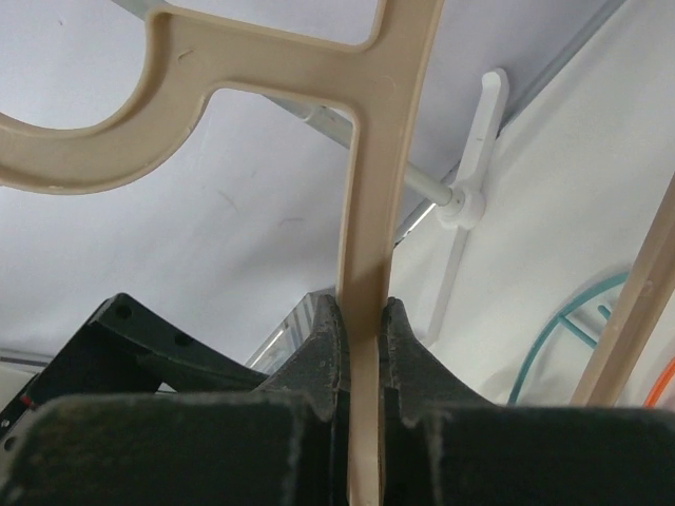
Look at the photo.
Distance of the spot at 567,283 relative to the spot at 482,306 in cm? Answer: My estimate is 10.0 cm.
Find the distance between the spot at 482,306 and the camera. Answer in cm. Answer: It's 50.3 cm away.
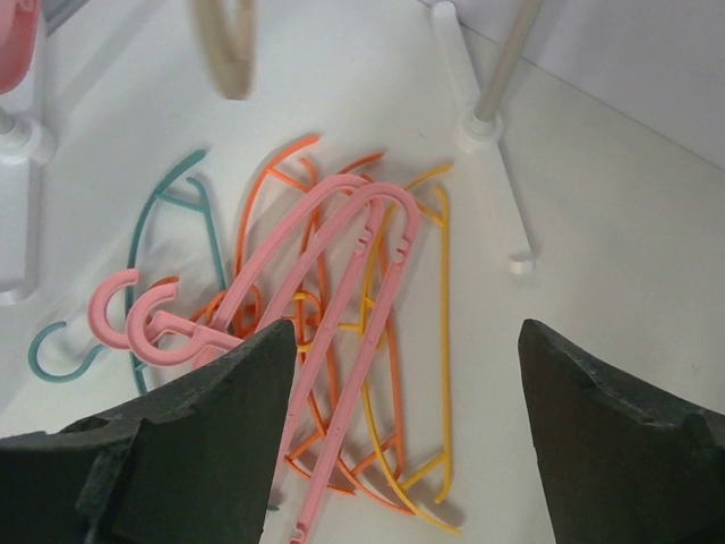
Distance of the spot at 248,271 relative to the spot at 697,264 in cm? Answer: My estimate is 51.3 cm.
Find the distance between the spot at 120,376 and the camera. Answer in cm. Answer: It's 50.9 cm away.
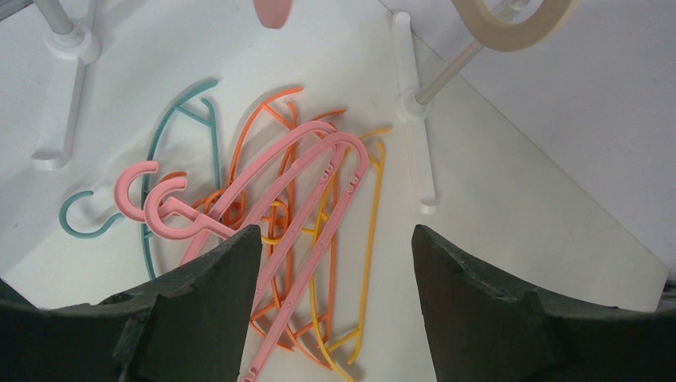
Distance of the spot at 239,342 relative to the spot at 248,288 in cm? Answer: My estimate is 1.9 cm.
Find the distance between the spot at 563,164 and the camera. Answer in cm. Answer: It's 65.7 cm away.
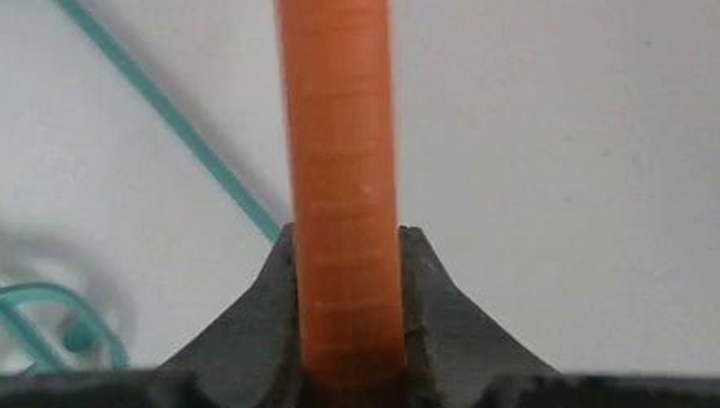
Distance of the spot at 127,163 relative to the spot at 525,216 in cm? Answer: My estimate is 18.1 cm.
Find the distance between the spot at 232,119 and the camera. Answer in cm. Answer: It's 30.3 cm away.
